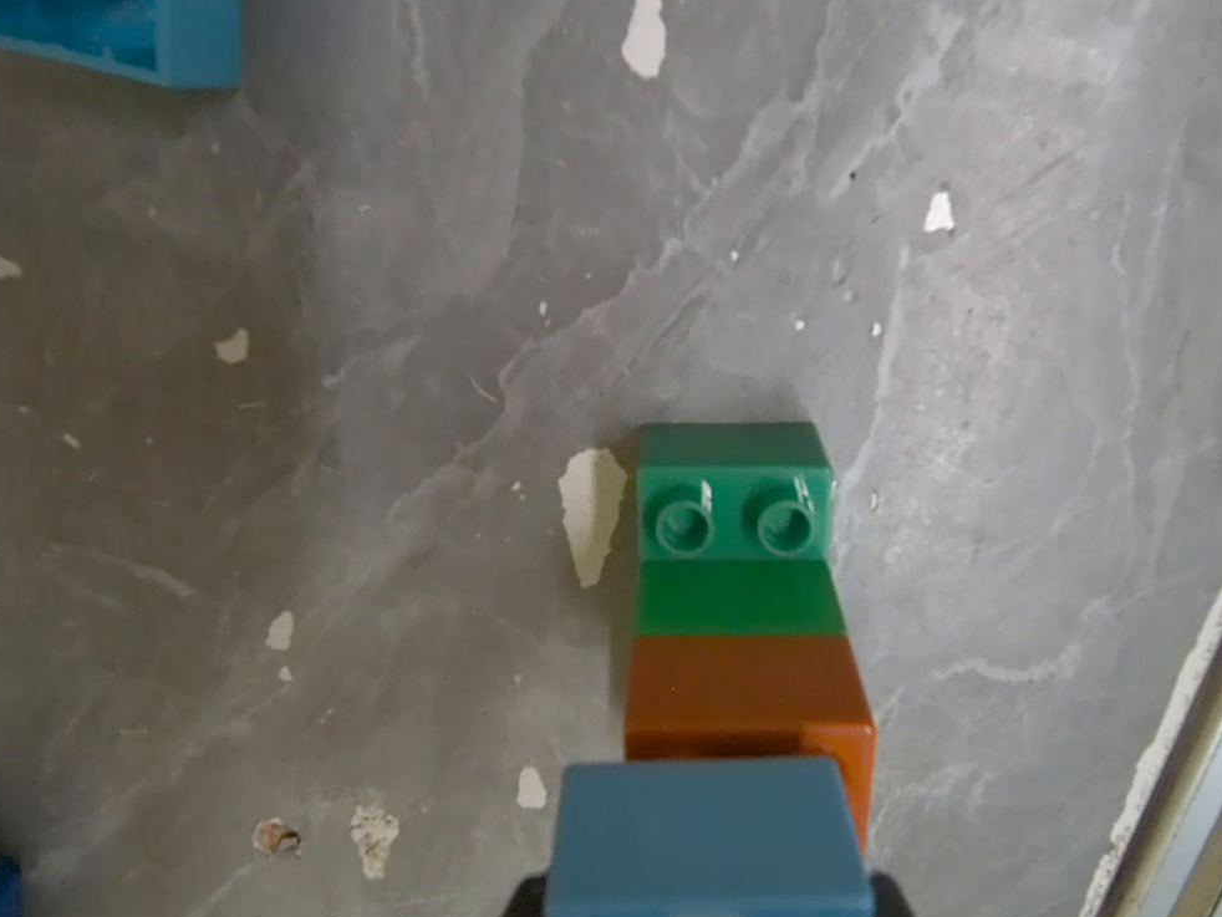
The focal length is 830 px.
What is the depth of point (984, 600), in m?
0.162
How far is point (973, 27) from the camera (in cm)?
12.7
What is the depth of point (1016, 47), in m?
0.128
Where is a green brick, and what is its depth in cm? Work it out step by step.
Location: (733, 484)
Endpoints: (638, 492), (831, 492)
Apparent size = 831 - 638 = 193 px
True size: about 3.0 cm
Distance from the camera = focal length * true size / apparent size = 830 * 3.0 / 193 = 12.9 cm
